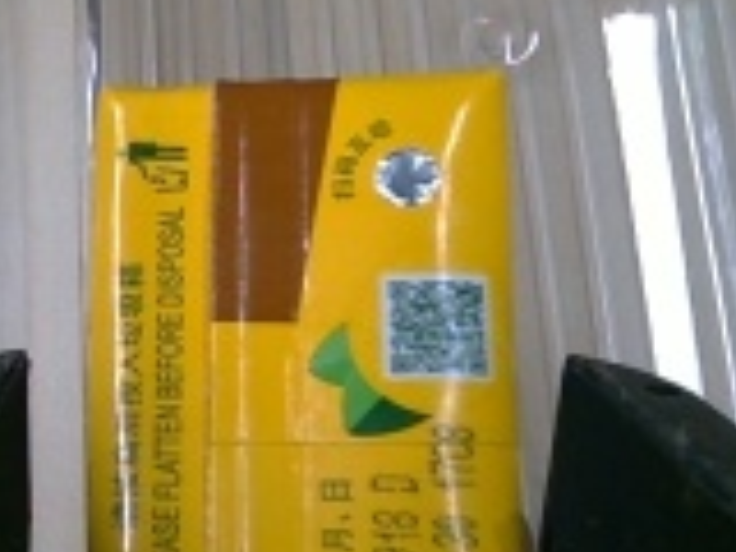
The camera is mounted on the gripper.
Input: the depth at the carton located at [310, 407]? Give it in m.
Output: 0.089m
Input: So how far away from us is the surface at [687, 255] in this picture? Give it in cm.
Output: 22.0cm
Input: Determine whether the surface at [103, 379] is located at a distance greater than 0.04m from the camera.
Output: Yep
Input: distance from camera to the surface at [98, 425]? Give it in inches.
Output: 3.5in
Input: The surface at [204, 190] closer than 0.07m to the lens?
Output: Nope
